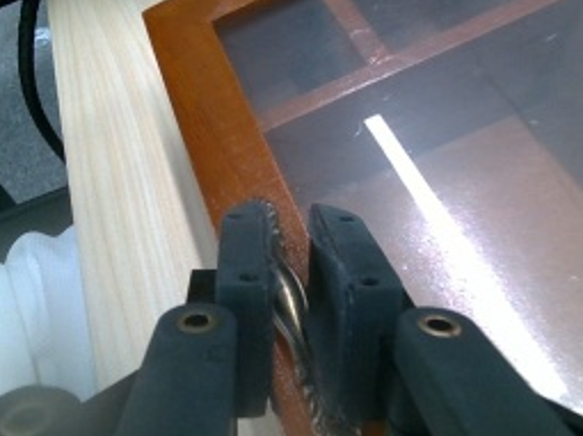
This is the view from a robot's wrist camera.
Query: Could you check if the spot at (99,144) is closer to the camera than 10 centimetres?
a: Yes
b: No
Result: b
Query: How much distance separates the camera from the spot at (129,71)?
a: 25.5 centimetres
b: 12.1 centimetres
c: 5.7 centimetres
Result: a
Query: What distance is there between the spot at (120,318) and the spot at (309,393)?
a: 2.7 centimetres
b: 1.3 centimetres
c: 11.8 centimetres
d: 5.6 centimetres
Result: c
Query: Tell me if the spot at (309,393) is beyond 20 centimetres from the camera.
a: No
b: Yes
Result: a
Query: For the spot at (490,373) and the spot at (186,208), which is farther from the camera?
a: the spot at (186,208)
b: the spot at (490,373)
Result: a
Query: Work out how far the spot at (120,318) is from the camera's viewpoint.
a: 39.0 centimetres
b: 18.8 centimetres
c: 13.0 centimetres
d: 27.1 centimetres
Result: b
